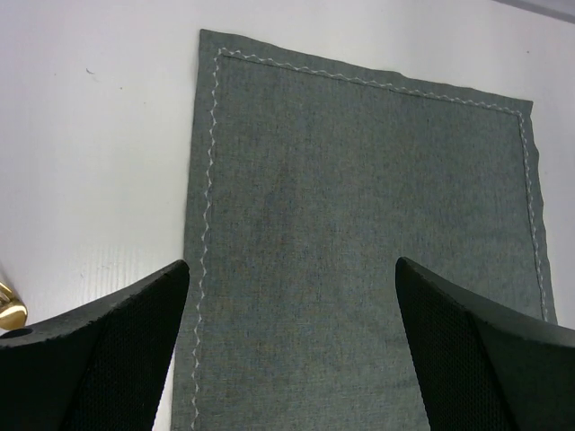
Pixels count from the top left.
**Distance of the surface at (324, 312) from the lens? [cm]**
38.3 centimeters

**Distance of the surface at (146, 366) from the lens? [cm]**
10.6 centimeters

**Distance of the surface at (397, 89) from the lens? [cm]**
46.0 centimeters

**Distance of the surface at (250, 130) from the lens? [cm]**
39.1 centimeters

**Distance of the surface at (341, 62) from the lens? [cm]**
44.2 centimeters

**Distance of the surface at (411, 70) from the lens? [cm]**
47.5 centimeters

